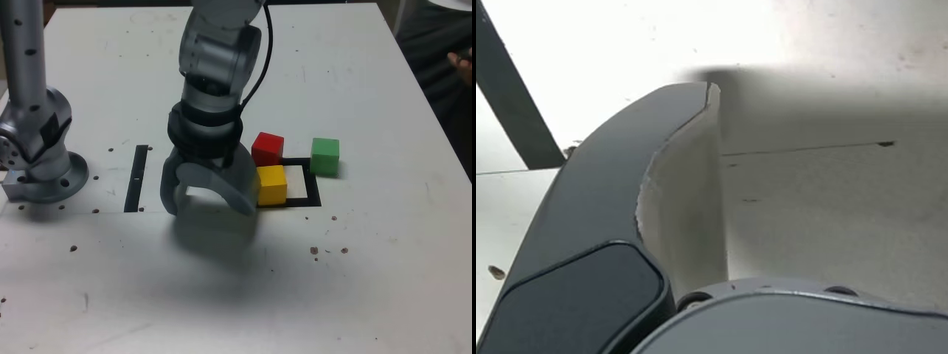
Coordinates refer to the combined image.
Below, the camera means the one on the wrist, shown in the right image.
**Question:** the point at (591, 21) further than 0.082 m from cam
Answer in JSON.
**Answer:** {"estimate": true}

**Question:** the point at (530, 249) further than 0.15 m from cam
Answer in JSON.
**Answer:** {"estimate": false}

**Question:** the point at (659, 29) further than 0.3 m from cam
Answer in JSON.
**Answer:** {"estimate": false}

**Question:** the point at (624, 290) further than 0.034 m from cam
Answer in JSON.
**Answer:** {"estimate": true}

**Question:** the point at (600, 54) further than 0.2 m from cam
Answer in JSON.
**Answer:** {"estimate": false}

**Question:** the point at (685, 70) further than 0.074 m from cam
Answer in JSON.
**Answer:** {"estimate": true}

